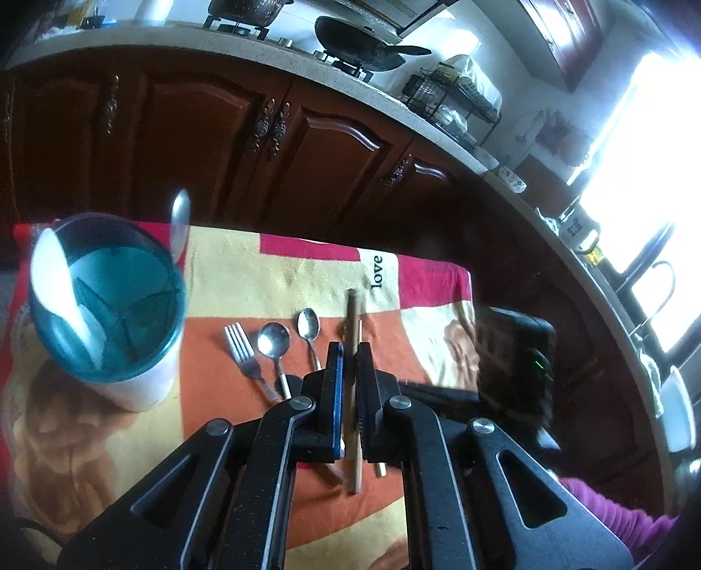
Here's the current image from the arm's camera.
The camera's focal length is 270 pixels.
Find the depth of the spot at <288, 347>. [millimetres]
~313 millimetres.
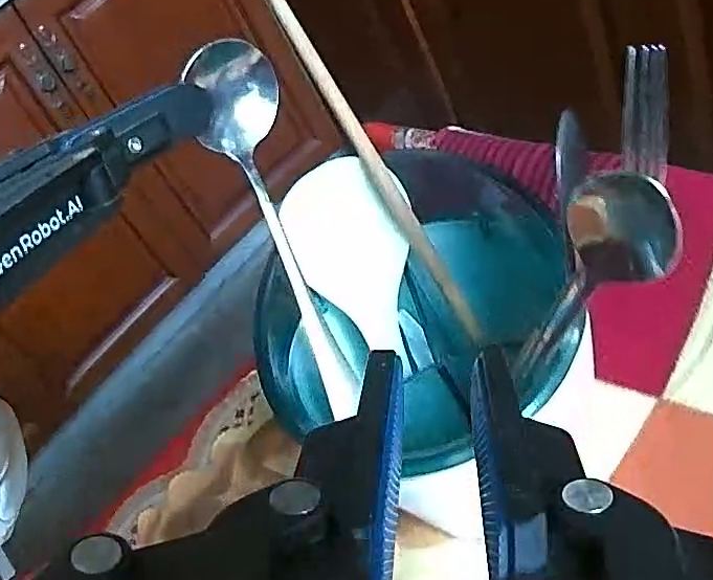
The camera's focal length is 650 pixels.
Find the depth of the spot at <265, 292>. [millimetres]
~251 millimetres.
